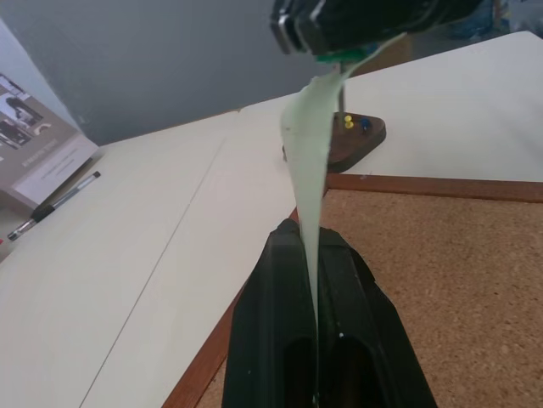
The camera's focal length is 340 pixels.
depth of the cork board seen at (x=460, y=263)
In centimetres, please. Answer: 18.4 centimetres
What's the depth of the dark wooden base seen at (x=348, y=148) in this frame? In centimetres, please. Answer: 31.9 centimetres
